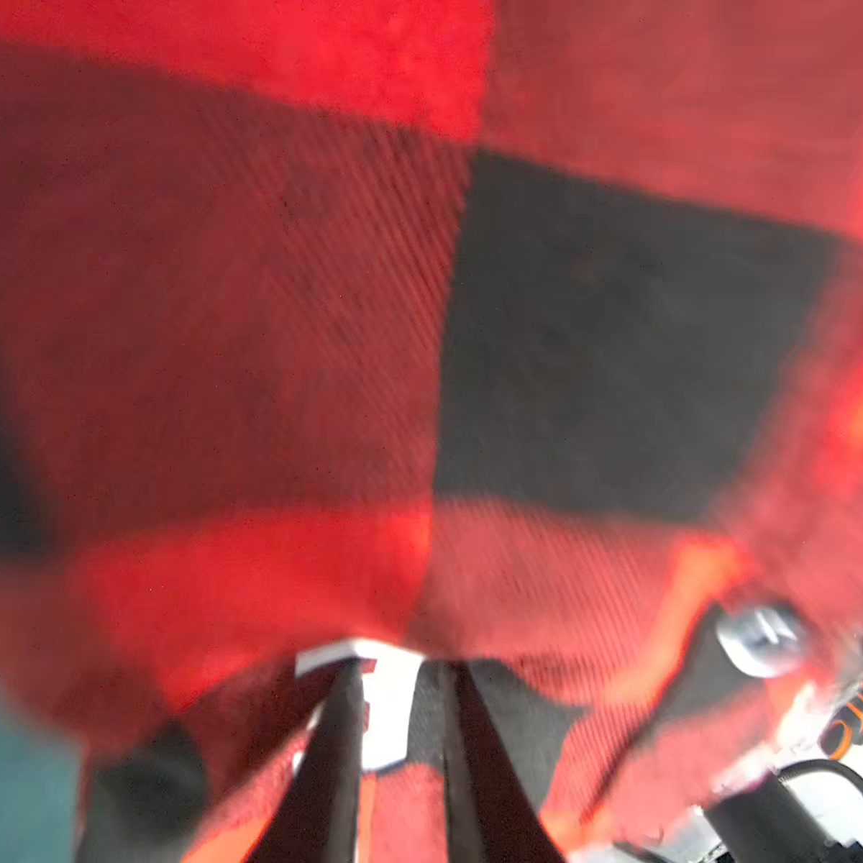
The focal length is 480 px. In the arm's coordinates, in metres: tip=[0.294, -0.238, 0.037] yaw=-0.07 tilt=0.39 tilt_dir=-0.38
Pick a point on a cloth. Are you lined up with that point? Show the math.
Cloth: at (694, 328)
Spot straight below the gripper: (394, 685)
Error right in the image ≈ 0.034 m
Error up in the image ≈ 0.071 m
Image right, in the arm's axes = (cos(yaw), sin(yaw)) = (cos(-0.07), sin(-0.07)) = (0.998, -0.070)
Image up, in the arm's axes = (-sin(yaw), cos(yaw)) = (0.070, 0.998)
Move = error right · image right + error up · image up = 0.034 · (0.998, -0.070) + 0.071 · (0.070, 0.998) = (0.039, 0.068) m
Target = tip + move = (0.294, -0.238) + (0.039, 0.068) = (0.333, -0.170) m
Distance to move = √(0.039² + 0.068²) = 0.078 m
Lined up (within 0.02 m)? 0.078 ≥ 0.02, so no
